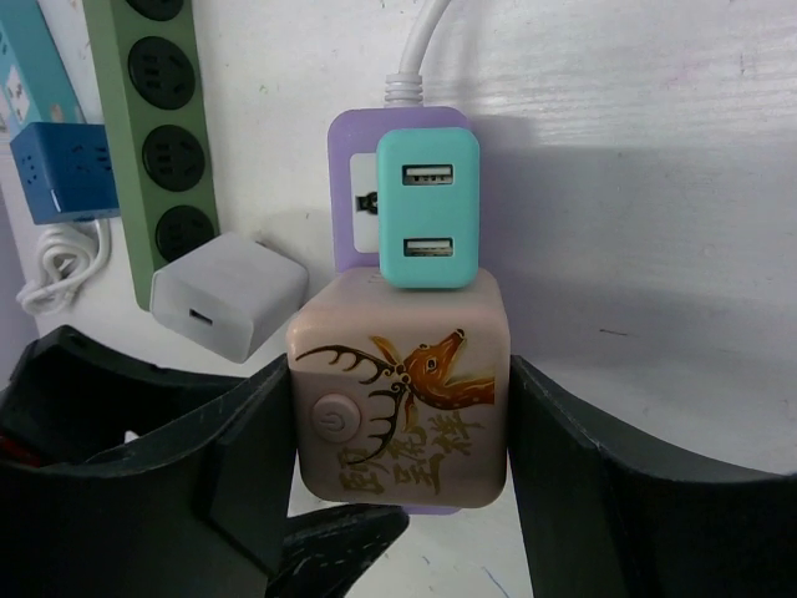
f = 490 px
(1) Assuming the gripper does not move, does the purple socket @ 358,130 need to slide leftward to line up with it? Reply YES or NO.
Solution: NO
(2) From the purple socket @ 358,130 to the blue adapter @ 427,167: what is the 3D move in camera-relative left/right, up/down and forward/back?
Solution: Right: 2.0 cm / down: 2.1 cm / back: 3.2 cm
